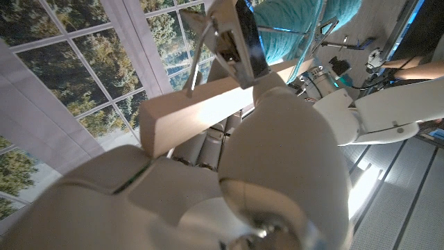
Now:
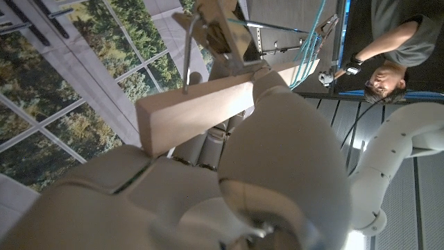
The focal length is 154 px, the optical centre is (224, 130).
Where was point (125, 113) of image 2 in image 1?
[147, 52]
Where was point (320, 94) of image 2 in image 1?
hidden
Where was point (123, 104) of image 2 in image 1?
[147, 43]
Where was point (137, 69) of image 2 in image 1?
[168, 10]
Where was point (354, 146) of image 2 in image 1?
[359, 165]
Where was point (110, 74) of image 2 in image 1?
[141, 7]
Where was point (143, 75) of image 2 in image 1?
[172, 19]
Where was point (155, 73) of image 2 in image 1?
[185, 21]
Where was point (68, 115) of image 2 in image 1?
[94, 35]
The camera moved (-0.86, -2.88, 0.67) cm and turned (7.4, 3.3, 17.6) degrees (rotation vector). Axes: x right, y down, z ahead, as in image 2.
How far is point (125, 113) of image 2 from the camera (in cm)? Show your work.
Match in image 1: (147, 52)
Lens distortion: small, but non-square pixels can throw off triangulation
Depth: about 54.9 cm
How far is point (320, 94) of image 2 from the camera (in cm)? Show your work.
Match in image 1: hidden, so can't triangulate
Depth: about 194.2 cm
